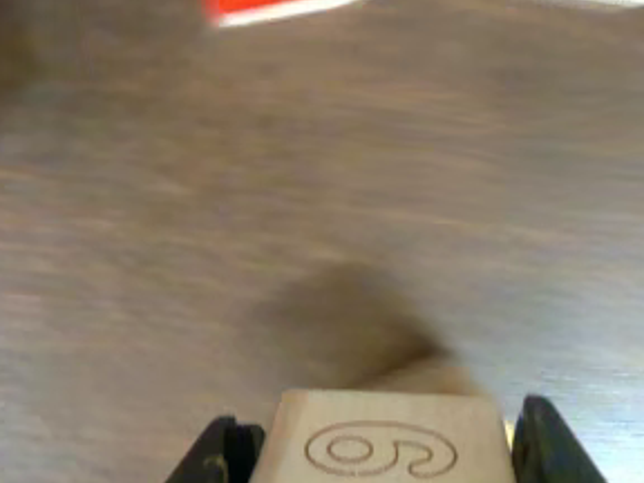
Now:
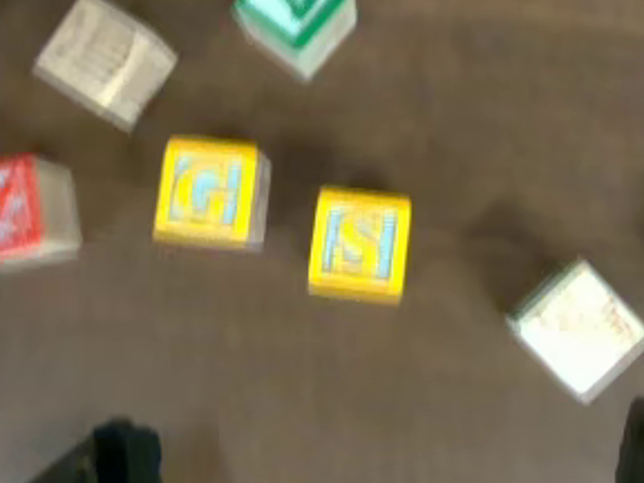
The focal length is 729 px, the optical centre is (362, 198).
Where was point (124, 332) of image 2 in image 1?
[421, 141]
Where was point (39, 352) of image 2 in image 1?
[284, 173]
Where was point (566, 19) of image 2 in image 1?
out of view
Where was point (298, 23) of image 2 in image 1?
out of view
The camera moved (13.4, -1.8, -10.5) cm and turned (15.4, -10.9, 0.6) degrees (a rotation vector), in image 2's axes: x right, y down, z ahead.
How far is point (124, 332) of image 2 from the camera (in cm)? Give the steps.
In image 1: (421, 141)
Lens distortion: small
Corrected for the turn = (421, 141) rotated by (-15.4, 10.9, -0.6) degrees = (568, 339)
Parallax in x = 568 - 124 = 444 px
Pixels from centre = 568 - 362 = 206 px
Depth = (focal length * move right - pixels from centre * move ahead) / parallax = (729 * 13.4 - 206 * (-10.5)) / 444 = (9768.6 - (-2163)) / 444 = 11931.6 / 444 = 26.9 cm
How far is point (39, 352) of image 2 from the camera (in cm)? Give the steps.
In image 1: (284, 173)
Lens distortion: small
Corrected for the turn = (284, 173) rotated by (-15.4, 10.9, -0.6) degrees = (425, 373)
Parallax in x = 425 - 39 = 386 px
Pixels from centre = 425 - 362 = 63 px
Depth = (focal length * move right - pixels from centre * move ahead) / parallax = (729 * 13.4 - 63 * (-10.5)) / 386 = (9768.6 - (-661.5)) / 386 = 10430.1 / 386 = 27.0 cm
